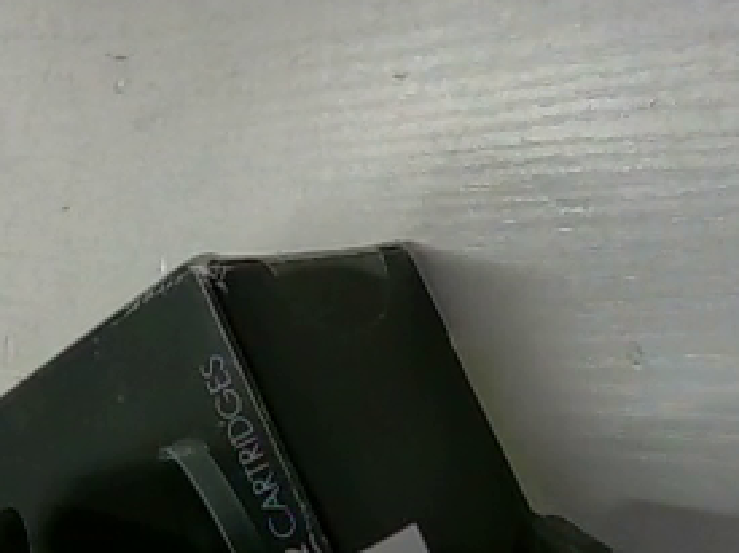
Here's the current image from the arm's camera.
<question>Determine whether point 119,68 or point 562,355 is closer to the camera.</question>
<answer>Point 562,355.</answer>
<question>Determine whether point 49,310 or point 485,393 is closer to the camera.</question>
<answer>Point 485,393.</answer>
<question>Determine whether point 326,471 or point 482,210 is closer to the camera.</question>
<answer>Point 326,471.</answer>
